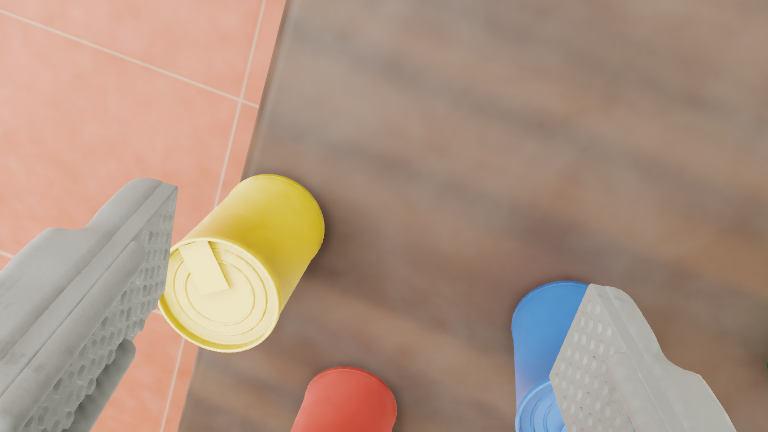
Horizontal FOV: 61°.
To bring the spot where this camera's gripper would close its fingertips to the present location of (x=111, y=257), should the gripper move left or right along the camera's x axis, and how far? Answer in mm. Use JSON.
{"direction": "left", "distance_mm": 44}

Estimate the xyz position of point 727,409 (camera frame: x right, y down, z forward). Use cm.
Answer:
(18.4, 10.4, 34.9)

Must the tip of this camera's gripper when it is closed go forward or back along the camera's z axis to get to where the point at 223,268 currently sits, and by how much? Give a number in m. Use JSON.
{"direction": "forward", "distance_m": 0.122}

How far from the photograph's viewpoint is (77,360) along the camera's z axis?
4.08 inches

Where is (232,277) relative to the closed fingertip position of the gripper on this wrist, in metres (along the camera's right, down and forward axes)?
(-0.062, 0.010, 0.123)

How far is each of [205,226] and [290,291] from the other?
47 millimetres

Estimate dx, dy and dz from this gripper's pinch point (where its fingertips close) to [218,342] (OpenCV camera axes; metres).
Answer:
(-0.071, 0.040, 0.137)

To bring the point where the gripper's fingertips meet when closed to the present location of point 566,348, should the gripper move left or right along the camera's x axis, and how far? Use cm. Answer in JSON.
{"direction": "right", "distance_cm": 4.5}

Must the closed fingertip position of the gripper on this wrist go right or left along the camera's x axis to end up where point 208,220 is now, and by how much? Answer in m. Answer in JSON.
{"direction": "left", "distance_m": 0.076}

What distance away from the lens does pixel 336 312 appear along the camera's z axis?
364 mm

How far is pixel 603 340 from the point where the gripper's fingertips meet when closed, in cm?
5.2

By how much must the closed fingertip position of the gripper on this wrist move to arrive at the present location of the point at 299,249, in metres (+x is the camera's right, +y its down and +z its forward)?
(-0.037, -0.001, 0.151)

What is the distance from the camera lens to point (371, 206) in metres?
0.336

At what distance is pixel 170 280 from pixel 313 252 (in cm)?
7.6

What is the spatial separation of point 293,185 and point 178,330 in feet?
0.303

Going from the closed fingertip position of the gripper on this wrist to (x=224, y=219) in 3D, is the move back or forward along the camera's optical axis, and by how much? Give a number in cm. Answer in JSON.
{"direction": "forward", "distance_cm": 13.2}

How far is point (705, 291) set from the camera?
0.325m

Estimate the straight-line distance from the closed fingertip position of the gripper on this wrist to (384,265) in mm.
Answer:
196

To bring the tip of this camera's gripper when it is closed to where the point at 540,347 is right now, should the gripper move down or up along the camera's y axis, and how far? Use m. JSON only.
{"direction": "down", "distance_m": 0.042}

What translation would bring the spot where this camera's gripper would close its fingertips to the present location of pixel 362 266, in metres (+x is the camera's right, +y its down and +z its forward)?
(-0.009, 0.011, 0.198)
